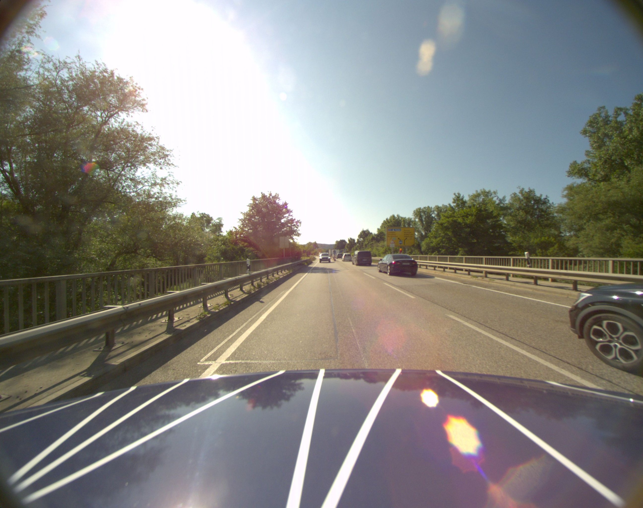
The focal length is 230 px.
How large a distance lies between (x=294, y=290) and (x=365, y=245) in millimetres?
57413

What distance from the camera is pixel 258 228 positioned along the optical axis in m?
28.3

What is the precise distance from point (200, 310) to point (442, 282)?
440 inches

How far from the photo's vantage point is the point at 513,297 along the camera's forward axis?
25.5ft

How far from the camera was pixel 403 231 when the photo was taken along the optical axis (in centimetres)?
3105

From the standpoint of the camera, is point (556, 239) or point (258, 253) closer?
point (258, 253)

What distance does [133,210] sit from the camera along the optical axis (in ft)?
38.4

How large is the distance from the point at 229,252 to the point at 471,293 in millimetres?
22695

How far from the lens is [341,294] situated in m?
9.23

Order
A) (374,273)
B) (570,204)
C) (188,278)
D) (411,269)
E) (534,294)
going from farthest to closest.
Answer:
(570,204) > (374,273) > (411,269) > (534,294) > (188,278)

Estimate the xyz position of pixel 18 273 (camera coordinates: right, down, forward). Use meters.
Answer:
(-8.42, 0.47, 6.24)

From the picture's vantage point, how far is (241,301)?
24.5ft

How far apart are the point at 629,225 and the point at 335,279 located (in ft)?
112

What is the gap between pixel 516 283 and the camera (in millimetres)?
9854

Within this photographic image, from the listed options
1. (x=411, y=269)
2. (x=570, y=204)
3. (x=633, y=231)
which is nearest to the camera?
(x=411, y=269)

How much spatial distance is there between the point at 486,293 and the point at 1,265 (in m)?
15.2

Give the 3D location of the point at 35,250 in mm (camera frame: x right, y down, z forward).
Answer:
(-10611, -239, 8344)

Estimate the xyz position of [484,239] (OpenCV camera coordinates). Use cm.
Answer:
(1685, -177, 2355)

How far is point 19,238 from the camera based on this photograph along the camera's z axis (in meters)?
9.62

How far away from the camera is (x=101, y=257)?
10425 mm

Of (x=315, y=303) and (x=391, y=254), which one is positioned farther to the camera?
(x=391, y=254)

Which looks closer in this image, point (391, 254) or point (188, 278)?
point (188, 278)

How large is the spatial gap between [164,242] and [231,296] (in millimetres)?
5722
